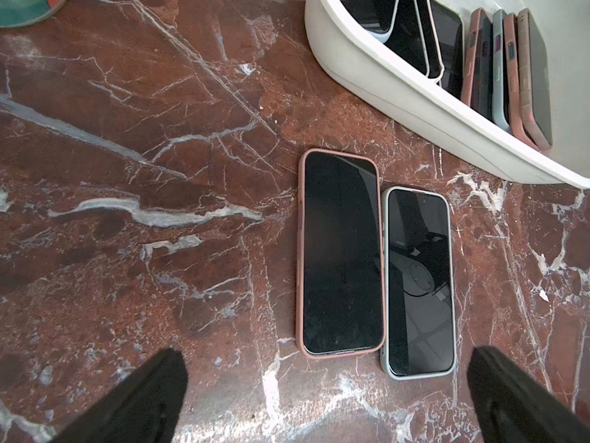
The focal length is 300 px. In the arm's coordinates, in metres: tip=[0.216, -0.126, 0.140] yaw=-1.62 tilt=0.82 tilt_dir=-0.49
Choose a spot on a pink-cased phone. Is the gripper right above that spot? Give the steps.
Pink-cased phone: pixel (340, 252)
Going straight down, the gripper lands at: (247, 315)
Error right in the image: about 0.067 m
Error up in the image: about 0.043 m
Image right, in the arm's axes = (cos(yaw), sin(yaw)) = (cos(-1.62), sin(-1.62)) = (-0.049, -0.999)
Image up, in the arm's axes = (-sin(yaw), cos(yaw)) = (0.999, -0.049)
Move = error right * image right + error up * image up = 0.067 * (-0.049, -0.999) + 0.043 * (0.999, -0.049) = (0.040, -0.069) m
Target = tip + move = (0.216, -0.126) + (0.040, -0.069) = (0.256, -0.195) m
Distance to move = sqrt(0.040^2 + (-0.069)^2) = 0.080 m
Lined up (within 0.02 m)? 0.080 >= 0.02, so no
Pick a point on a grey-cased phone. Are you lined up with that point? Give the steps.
Grey-cased phone: pixel (419, 280)
Going straight down, the gripper lands at: (247, 315)
Error right in the image: about 0.144 m
Error up in the image: about 0.022 m
Image right, in the arm's axes = (cos(yaw), sin(yaw)) = (cos(-1.62), sin(-1.62)) = (-0.049, -0.999)
Image up, in the arm's axes = (-sin(yaw), cos(yaw)) = (0.999, -0.049)
Move = error right * image right + error up * image up = 0.144 * (-0.049, -0.999) + 0.022 * (0.999, -0.049) = (0.015, -0.145) m
Target = tip + move = (0.216, -0.126) + (0.015, -0.145) = (0.231, -0.271) m
Distance to move = sqrt(0.015^2 + (-0.145)^2) = 0.146 m
Lined up (within 0.02 m)? 0.146 >= 0.02, so no
